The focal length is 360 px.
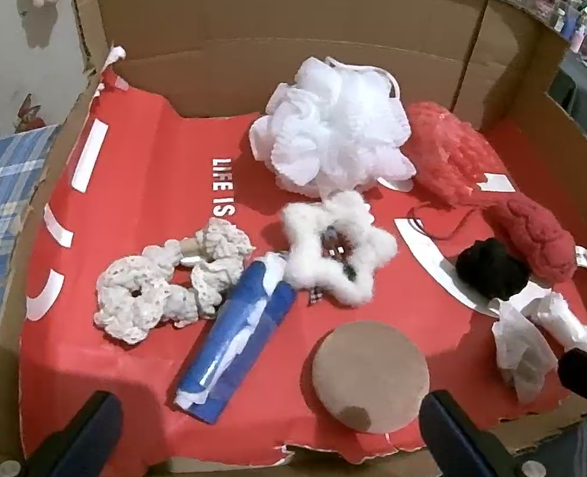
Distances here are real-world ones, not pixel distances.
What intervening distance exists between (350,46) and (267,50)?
0.200ft

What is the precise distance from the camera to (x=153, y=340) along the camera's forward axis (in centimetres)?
15.2

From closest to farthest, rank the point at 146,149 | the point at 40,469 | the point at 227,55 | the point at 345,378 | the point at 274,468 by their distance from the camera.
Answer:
the point at 40,469, the point at 274,468, the point at 345,378, the point at 146,149, the point at 227,55

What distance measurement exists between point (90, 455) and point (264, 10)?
0.852 feet

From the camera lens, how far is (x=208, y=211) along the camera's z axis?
21.2 cm

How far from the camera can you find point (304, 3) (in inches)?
8.39

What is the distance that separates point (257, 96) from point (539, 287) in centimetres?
24.8

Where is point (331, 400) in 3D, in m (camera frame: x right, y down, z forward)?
(0.017, 0.066, 0.138)

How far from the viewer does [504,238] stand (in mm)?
226

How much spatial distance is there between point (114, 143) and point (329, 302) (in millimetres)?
159

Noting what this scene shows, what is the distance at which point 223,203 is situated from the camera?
0.22 m

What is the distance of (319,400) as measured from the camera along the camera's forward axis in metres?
0.14

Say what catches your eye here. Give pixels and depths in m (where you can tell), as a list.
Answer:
- fluffy white star-shaped ring [337,247]
- white mesh bath pouf [331,126]
- cream crocheted scrunchie [163,287]: 0.140 m
- blue-and-white rolled cloth [236,344]: 0.142 m
- shallow cardboard box [4,328]: 0.092 m

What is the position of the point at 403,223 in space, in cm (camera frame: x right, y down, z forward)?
(6.9, -1.1, 21.9)

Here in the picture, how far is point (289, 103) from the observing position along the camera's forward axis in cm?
19.4

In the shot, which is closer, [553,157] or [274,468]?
[274,468]

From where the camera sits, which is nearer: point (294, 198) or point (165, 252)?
point (165, 252)

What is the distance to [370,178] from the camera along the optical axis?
200mm
